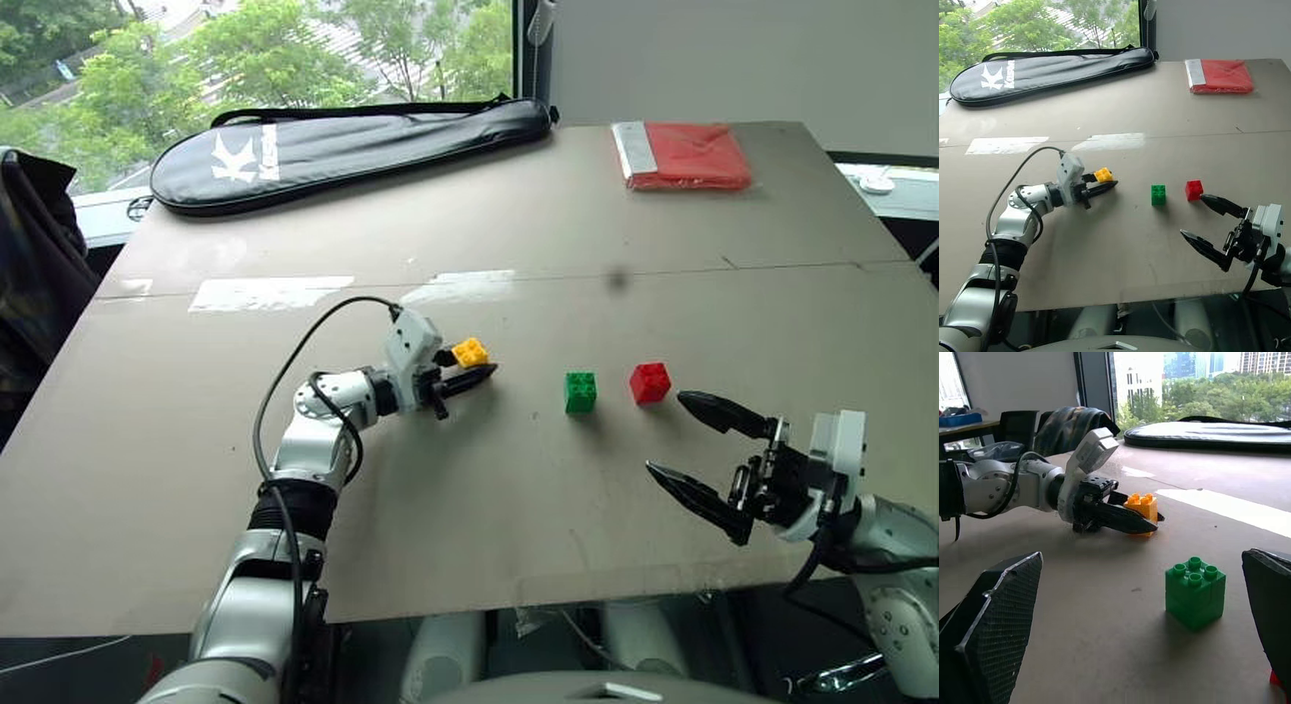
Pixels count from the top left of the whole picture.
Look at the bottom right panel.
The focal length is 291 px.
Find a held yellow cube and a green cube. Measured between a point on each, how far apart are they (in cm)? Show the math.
Held yellow cube: at (1142, 508), depth ≈ 33.1 cm
Green cube: at (1195, 592), depth ≈ 19.3 cm
Offset across the image ≈ 6.9 cm
Depth offset = 33.1 − 19.3 = 13.8 cm
Total distance = √(offset across the image² + depth offset²) = √(6.9² + 13.8²) = 15.4 cm
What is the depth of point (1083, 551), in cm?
32.2
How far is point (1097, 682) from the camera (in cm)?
18.3
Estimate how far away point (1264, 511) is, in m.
0.361
